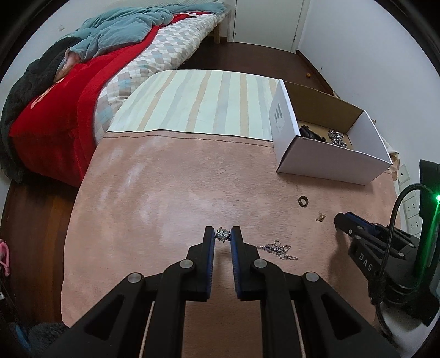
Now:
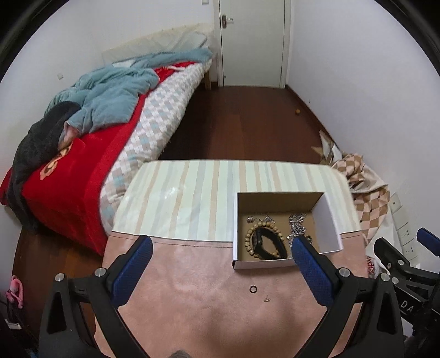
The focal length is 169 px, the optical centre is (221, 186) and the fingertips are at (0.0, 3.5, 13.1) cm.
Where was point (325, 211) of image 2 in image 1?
[366, 127]
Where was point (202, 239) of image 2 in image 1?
[233, 134]
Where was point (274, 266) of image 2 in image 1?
[323, 175]
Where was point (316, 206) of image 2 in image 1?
[354, 127]
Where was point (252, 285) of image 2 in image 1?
[301, 195]
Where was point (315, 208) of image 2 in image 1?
[351, 130]
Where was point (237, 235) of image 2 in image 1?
[293, 113]
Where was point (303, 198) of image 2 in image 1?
[344, 113]
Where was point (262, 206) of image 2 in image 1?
[303, 112]
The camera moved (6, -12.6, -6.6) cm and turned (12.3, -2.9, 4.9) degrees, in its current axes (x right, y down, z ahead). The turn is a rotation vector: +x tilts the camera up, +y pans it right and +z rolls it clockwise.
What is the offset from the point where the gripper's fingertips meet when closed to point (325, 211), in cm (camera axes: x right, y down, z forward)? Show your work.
In image 1: (366, 127)
Lens distortion: too large to triangulate
Estimated depth ≈ 27.3 cm
Right of the camera ≈ 19.5 cm
Down from the camera ≈ 4.6 cm
Offset = (right, down, depth) - fingertips = (19.5, 4.6, 27.3) - (0.0, 3.5, 13.1) = (19.5, 1.1, 14.2) cm
Would closing now pinch that exact spot? no
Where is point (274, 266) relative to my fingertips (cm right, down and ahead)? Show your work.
In image 1: (323, 175)
Lens distortion: too large to triangulate
Estimated depth ≈ 26.0 cm
Right of the camera ≈ 9.2 cm
Down from the camera ≈ 13.9 cm
Offset = (right, down, depth) - fingertips = (9.2, 13.9, 26.0) - (0.0, 3.5, 13.1) = (9.2, 10.4, 12.9) cm
Would closing now pinch that exact spot? no
